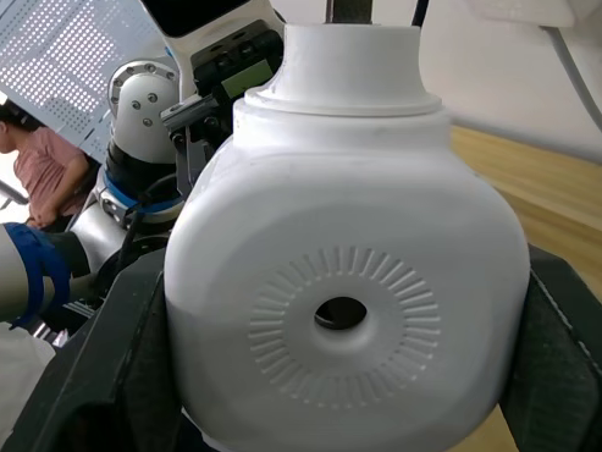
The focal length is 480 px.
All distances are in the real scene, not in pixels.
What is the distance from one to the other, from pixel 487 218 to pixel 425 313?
0.02 meters

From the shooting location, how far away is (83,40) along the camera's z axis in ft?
4.02

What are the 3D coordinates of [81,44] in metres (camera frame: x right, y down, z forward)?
(-0.584, -0.481, 1.224)

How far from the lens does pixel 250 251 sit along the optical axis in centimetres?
7.0

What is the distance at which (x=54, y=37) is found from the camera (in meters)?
1.18

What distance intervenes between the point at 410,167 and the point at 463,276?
18 mm

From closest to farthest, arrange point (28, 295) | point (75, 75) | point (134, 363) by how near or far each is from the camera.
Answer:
point (134, 363)
point (28, 295)
point (75, 75)

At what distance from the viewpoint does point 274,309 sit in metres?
0.07

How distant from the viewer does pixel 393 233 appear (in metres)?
0.07

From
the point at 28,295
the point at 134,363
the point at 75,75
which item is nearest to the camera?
the point at 134,363

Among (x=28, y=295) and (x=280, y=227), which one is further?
(x=28, y=295)

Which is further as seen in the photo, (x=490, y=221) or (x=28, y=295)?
(x=28, y=295)

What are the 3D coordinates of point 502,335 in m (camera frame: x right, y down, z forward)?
(0.032, 0.017, 0.077)

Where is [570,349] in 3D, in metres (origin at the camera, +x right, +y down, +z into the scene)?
(0.036, 0.017, 0.066)

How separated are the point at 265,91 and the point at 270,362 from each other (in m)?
0.04

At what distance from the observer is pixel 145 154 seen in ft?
0.97

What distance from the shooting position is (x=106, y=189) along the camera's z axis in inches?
12.65

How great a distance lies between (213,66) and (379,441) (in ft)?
0.50

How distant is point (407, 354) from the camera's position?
78mm

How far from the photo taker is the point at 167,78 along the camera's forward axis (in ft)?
0.93

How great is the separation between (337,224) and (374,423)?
0.119 ft

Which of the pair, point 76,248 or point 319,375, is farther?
point 76,248

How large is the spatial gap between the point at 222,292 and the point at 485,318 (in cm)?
4.0
